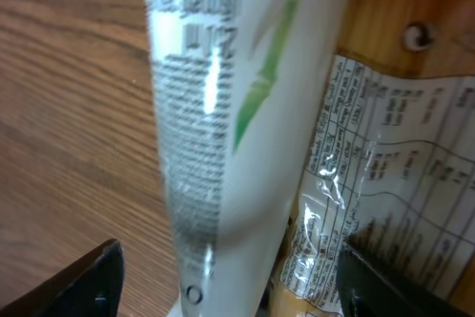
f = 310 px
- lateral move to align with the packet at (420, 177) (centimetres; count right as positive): 5.3
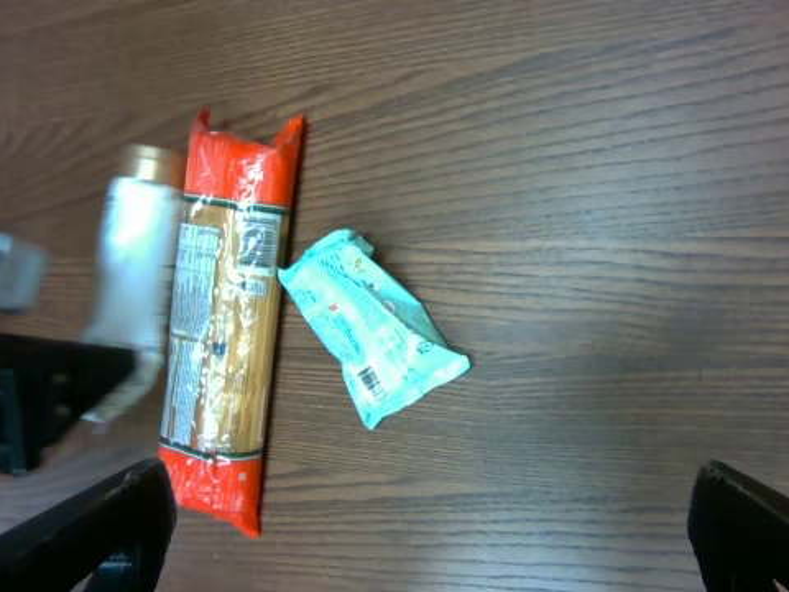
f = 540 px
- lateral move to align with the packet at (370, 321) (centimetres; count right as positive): -4.1
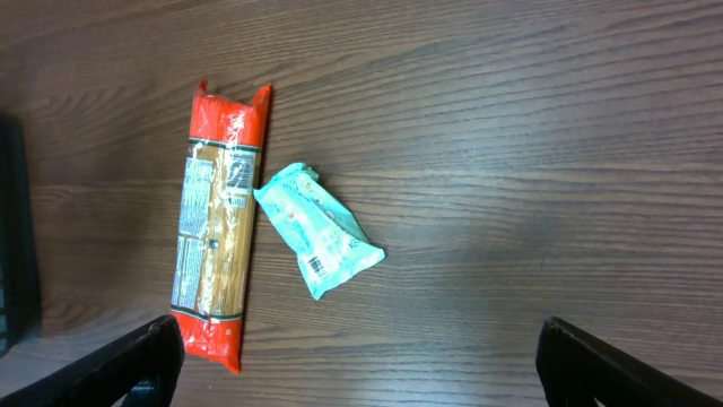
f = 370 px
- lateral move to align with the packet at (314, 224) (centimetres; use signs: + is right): -4.4
